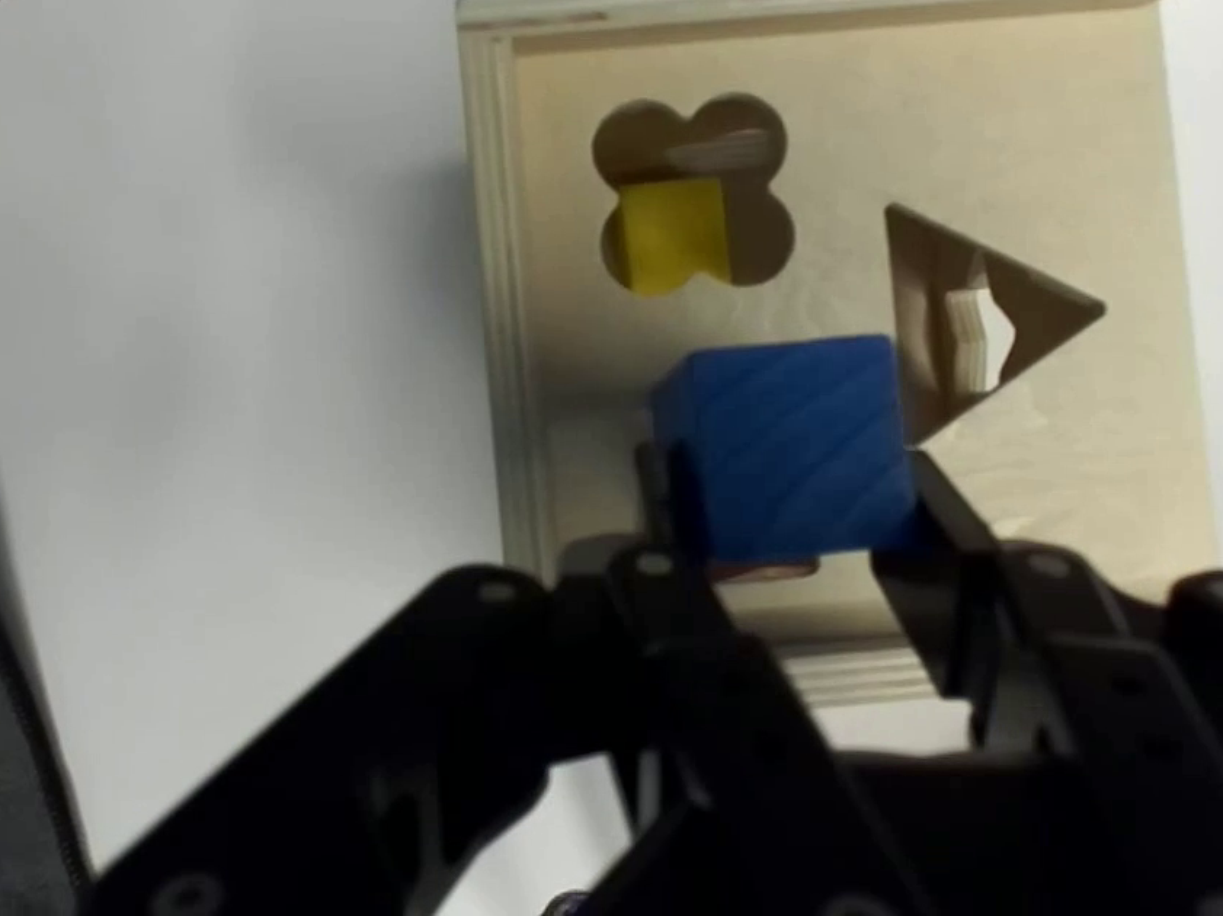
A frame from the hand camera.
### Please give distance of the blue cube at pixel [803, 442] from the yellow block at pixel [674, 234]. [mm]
The real-world distance between the blue cube and the yellow block is approximately 70 millimeters.

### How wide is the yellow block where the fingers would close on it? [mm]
The width of the yellow block is 21 millimeters.

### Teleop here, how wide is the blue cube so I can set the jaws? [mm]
The blue cube has a width of 33 millimeters.

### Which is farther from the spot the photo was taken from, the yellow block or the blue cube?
Ranking the yellow block and the blue cube by depth, the farther comes out as the yellow block.

